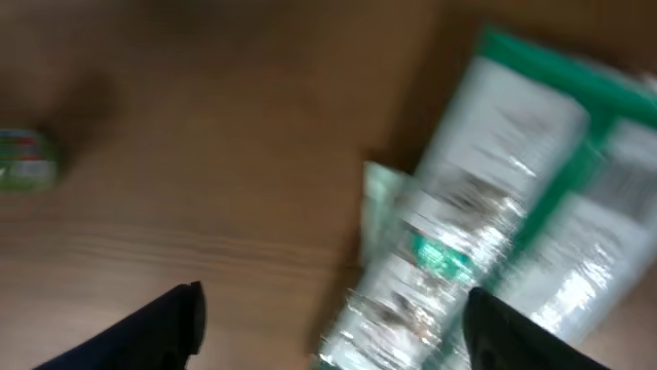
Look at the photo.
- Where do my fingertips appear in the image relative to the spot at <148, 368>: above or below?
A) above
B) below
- A
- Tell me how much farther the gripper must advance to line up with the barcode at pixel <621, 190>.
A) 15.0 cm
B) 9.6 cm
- B
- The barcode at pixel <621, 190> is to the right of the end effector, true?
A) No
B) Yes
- B
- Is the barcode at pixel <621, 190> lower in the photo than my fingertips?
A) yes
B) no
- B
